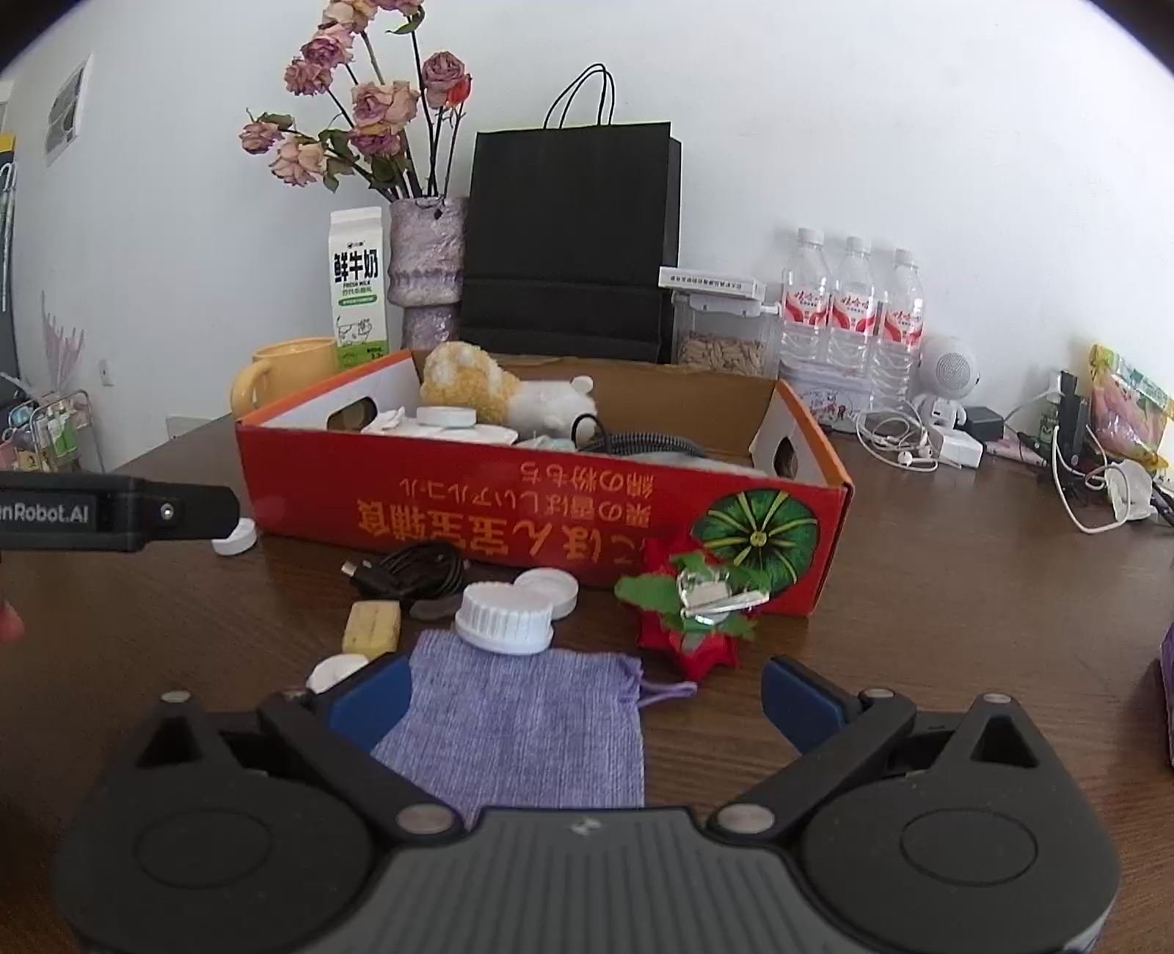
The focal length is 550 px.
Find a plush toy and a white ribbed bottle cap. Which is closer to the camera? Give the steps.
Plush toy: pixel (462, 376), depth ≈ 35.9 cm
White ribbed bottle cap: pixel (499, 617), depth ≈ 20.6 cm
Depths: 20.6 < 35.9
Closer: white ribbed bottle cap
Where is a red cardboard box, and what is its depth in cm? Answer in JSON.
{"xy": [323, 481], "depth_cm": 26.4}
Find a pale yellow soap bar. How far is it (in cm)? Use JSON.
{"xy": [373, 627], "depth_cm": 21.3}
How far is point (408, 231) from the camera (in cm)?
59.0
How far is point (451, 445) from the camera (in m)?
0.24
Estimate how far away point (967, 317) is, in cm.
54.7
